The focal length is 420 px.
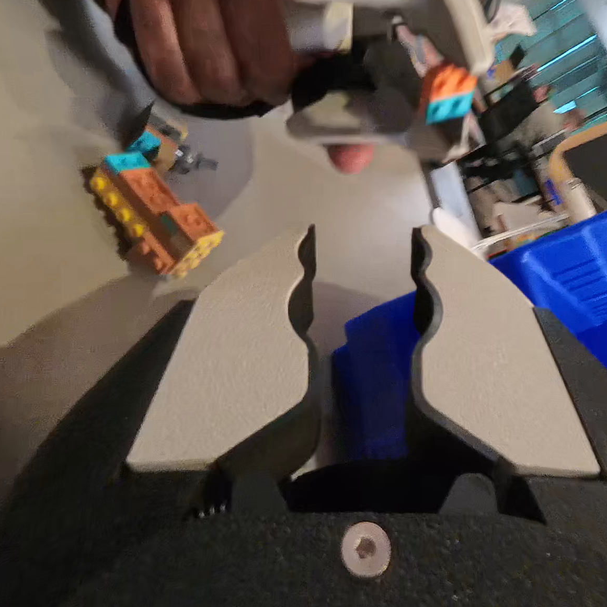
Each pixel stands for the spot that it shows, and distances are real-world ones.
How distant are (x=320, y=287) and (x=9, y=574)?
0.23m

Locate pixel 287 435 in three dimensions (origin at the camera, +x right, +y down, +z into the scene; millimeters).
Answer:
(-2, 21, 74)

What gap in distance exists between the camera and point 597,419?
6.6 cm

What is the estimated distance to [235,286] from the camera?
10.2 centimetres

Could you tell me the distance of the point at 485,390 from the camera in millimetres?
73

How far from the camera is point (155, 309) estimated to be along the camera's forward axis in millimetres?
187

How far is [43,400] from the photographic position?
0.15 meters

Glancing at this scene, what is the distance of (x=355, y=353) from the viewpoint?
22.9cm

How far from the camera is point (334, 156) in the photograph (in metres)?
0.16

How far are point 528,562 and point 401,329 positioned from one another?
0.565 feet

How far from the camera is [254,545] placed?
0.06 metres

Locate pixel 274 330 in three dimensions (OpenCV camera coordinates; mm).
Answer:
(-5, 5, 89)

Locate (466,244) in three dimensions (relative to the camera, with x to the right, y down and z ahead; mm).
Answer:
(239, -88, 572)

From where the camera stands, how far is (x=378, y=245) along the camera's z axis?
365 mm

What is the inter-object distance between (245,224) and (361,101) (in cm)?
10.5
